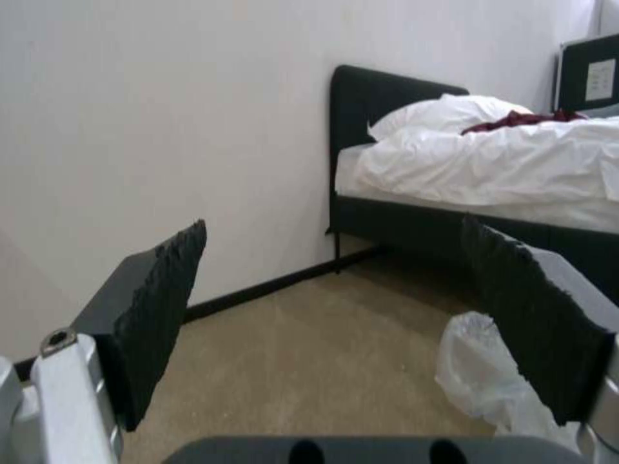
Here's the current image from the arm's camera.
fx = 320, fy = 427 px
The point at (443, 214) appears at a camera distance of 1.21 m.
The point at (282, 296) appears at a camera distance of 1.51 m.
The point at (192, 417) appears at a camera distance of 0.84 m.
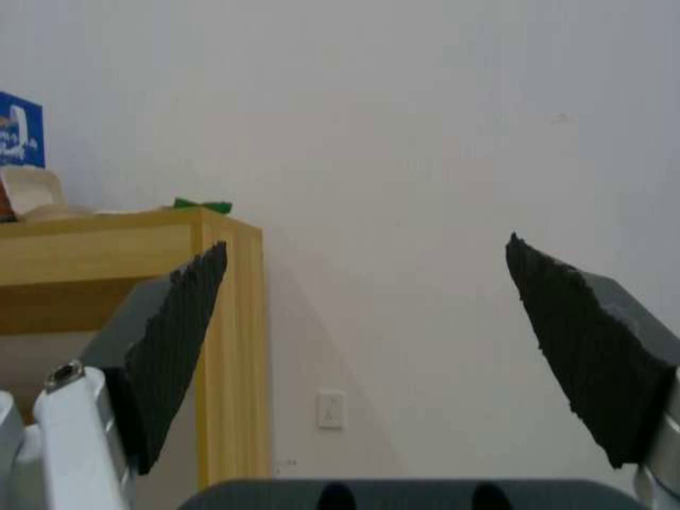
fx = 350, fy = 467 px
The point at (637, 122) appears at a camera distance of 1.07 m.
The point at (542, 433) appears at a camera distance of 1.08 m.
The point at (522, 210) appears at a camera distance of 1.10 m.
